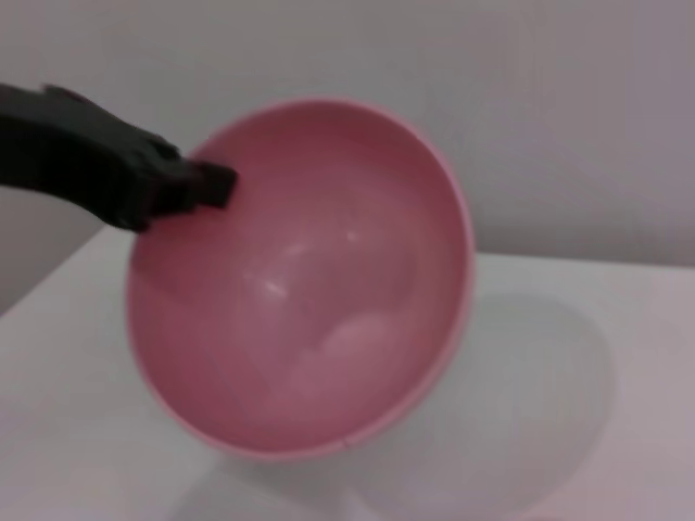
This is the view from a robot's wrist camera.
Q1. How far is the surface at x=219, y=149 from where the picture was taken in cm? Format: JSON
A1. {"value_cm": 36.9}

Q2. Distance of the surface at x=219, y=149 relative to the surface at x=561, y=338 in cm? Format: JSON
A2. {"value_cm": 25.0}

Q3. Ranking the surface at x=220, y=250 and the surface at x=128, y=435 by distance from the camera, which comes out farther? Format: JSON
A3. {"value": "surface at x=128, y=435"}

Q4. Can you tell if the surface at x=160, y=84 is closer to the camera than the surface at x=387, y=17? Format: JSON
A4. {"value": false}

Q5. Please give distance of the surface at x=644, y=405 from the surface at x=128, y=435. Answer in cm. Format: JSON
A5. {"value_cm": 33.6}

